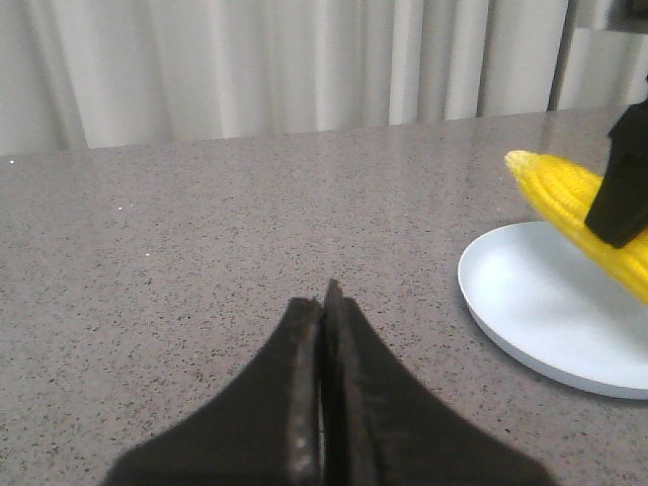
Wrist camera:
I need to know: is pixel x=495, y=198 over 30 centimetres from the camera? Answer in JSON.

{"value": true}

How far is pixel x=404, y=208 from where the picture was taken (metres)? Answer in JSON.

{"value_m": 0.504}

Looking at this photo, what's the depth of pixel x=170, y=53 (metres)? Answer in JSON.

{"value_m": 0.650}

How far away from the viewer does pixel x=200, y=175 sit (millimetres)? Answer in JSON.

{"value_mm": 587}

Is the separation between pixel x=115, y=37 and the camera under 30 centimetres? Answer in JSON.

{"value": false}

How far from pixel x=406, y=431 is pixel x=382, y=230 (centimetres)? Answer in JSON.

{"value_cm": 40.5}

